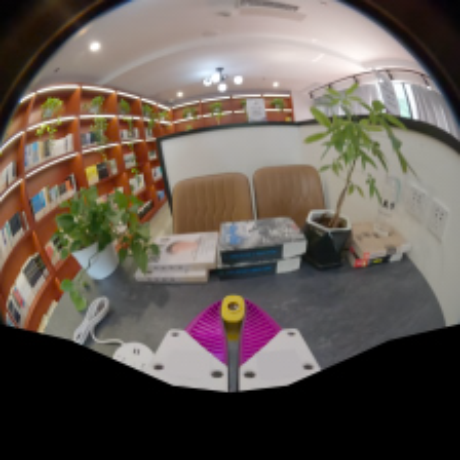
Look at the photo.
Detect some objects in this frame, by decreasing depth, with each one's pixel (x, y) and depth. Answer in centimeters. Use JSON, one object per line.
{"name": "potted plant", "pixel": [189, 111], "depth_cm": 394.4}
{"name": "potted plant", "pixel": [216, 107], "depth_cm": 384.8}
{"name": "potted plant", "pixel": [278, 103], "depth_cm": 365.6}
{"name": "potted plant", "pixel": [124, 107], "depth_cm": 187.0}
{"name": "book", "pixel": [91, 171], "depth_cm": 154.6}
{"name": "brown leather chair", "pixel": [290, 189], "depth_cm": 96.5}
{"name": "brown leather chair", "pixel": [200, 204], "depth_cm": 90.8}
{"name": "book", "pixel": [177, 251], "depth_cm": 48.2}
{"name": "book", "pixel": [152, 274], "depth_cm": 44.2}
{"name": "book", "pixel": [255, 267], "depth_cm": 42.2}
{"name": "book", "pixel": [276, 239], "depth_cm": 41.4}
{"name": "potted plant", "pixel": [99, 235], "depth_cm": 41.0}
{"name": "potted plant", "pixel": [352, 142], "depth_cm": 30.4}

